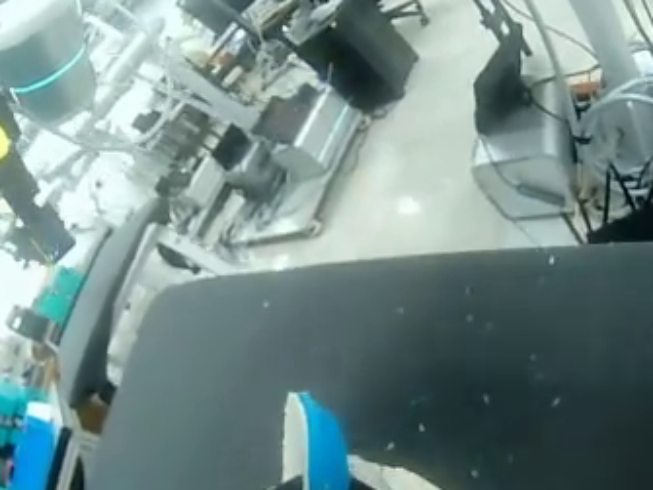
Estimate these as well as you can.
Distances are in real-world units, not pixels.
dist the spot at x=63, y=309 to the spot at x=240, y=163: 1.5m
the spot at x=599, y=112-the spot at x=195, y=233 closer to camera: the spot at x=599, y=112
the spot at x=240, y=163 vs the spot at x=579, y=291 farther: the spot at x=240, y=163
